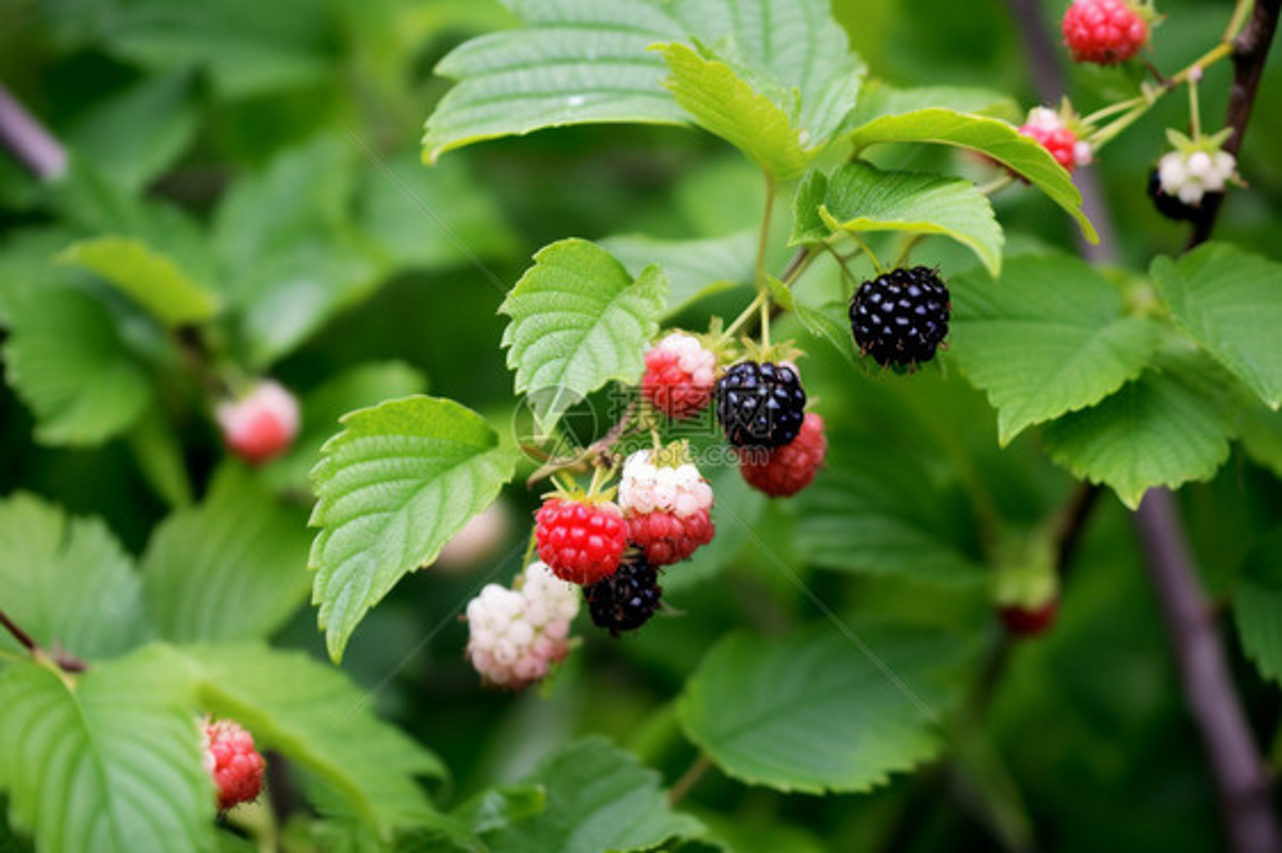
From the pink unripe berry at pixel <258, 423> to the green leaf at pixel <824, 705> it is 15.4 cm.
Between the spot at <290, 172> and the blackberry at pixel <902, 315>, the greater distance from the camera belongs to the spot at <290, 172>.
The difference in camera distance, the green leaf at pixel <824, 705> minus the berry cluster at pixel <521, 628>, is 5.3 cm.
Judging by eye, the red berry on stem at pixel <233, 762> is 33.1 cm from the camera.
The pink unripe berry at pixel <258, 423> has a depth from the camera of 44.9 cm.
The depth gap between the spot at <808, 676> and the farther spot at <1278, 117> is 12.9 cm.
